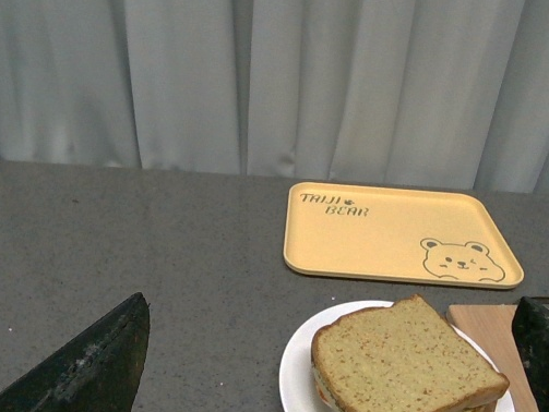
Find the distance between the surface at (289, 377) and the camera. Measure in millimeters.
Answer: Roughly 372 millimeters.
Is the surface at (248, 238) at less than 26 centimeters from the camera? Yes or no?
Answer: No.
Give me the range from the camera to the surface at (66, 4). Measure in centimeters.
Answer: Roughly 63.2 centimeters.
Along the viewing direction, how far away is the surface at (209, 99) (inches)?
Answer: Roughly 27.6 inches.
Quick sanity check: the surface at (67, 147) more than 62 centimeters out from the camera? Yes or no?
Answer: Yes.
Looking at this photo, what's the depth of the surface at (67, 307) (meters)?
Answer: Roughly 0.479 meters.
